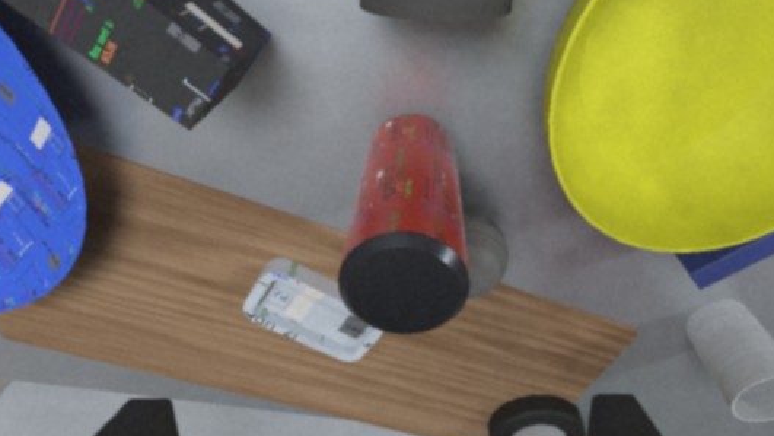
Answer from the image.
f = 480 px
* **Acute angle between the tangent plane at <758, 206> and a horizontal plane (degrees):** 82
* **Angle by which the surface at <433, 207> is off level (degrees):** 90
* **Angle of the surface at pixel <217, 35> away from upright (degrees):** 0
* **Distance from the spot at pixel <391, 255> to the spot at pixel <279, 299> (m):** 0.206
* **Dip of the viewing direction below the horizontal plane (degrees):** 58
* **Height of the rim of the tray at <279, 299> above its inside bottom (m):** 0.010
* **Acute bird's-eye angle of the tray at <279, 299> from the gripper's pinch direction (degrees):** 35
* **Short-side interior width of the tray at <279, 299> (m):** 0.041
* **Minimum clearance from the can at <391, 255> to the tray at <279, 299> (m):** 0.090
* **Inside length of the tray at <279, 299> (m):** 0.084
